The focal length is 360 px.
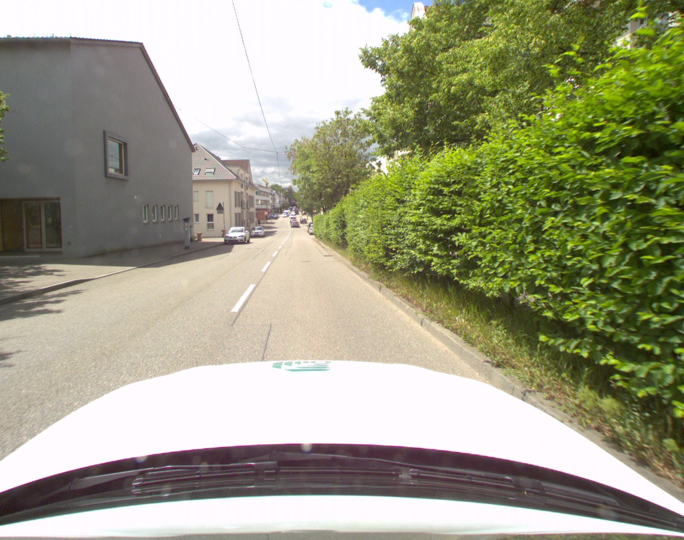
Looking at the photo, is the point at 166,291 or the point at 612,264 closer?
the point at 612,264

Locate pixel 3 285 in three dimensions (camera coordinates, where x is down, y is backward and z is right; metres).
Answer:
(0.44, -8.64, -8.90)

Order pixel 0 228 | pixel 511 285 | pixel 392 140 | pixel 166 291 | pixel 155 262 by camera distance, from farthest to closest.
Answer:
1. pixel 0 228
2. pixel 155 262
3. pixel 392 140
4. pixel 166 291
5. pixel 511 285

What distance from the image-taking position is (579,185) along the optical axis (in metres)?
2.64

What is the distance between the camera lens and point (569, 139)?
2.85 metres

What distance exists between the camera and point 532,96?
3.45 metres

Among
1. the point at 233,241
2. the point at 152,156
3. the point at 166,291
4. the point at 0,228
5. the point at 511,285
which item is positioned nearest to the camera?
the point at 511,285

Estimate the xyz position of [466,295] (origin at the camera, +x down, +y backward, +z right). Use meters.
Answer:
(0.33, -5.63, 1.75)

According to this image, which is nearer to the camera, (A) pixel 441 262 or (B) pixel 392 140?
(A) pixel 441 262

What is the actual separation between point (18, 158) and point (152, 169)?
30.9 ft

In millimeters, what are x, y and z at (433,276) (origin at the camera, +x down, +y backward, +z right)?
(81, -7289, 1691)

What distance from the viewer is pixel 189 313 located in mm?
6267

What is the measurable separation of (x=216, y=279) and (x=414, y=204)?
6.36 meters

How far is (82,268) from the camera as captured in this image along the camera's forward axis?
12321 mm

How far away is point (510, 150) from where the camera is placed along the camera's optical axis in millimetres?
3690

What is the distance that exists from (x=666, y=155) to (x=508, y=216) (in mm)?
1325

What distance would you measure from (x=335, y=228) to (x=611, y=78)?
56.8 ft

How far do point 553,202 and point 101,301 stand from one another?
8.03 meters

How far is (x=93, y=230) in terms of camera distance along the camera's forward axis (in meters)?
16.5

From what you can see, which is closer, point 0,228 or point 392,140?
point 392,140

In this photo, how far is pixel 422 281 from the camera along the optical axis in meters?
7.09

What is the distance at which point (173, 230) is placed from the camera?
2805 cm

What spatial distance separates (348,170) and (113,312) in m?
15.5
